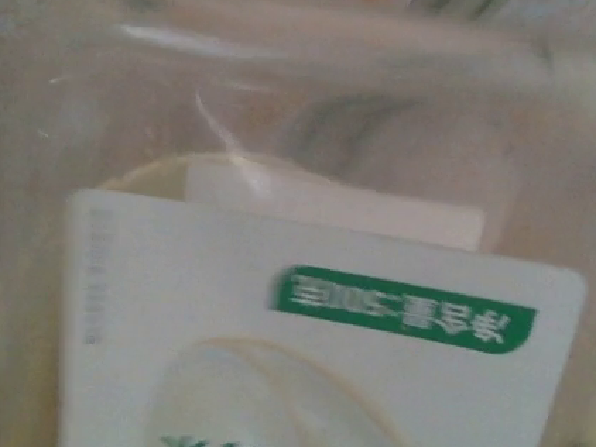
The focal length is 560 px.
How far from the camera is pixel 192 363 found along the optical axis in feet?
0.220

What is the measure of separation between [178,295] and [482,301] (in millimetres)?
36

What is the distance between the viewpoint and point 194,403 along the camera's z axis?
67mm

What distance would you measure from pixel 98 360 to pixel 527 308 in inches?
2.06

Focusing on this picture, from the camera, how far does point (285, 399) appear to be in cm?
6.6

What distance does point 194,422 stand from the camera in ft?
0.220

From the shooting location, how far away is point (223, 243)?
6.6cm

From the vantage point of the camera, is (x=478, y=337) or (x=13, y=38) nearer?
(x=478, y=337)

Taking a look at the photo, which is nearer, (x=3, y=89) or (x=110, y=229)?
(x=110, y=229)

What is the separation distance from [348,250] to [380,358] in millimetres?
14

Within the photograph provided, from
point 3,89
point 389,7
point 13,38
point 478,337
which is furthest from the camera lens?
point 389,7

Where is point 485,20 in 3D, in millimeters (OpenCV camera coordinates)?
(113, -122, 350)

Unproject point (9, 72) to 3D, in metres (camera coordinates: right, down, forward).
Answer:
(-0.153, -0.080, 0.294)

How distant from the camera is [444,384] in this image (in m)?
0.065

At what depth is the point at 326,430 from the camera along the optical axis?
6.6cm

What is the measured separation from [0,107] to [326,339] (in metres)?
0.308

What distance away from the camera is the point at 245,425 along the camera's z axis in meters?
0.067

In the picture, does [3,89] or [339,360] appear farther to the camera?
[3,89]

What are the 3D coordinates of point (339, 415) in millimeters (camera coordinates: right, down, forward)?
(5, 23, 66)

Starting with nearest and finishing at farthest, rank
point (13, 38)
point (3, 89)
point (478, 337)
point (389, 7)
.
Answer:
point (478, 337) < point (13, 38) < point (3, 89) < point (389, 7)

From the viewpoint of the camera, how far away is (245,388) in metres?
0.067

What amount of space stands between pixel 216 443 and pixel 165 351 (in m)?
0.013

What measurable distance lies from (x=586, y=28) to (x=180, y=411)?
320 mm
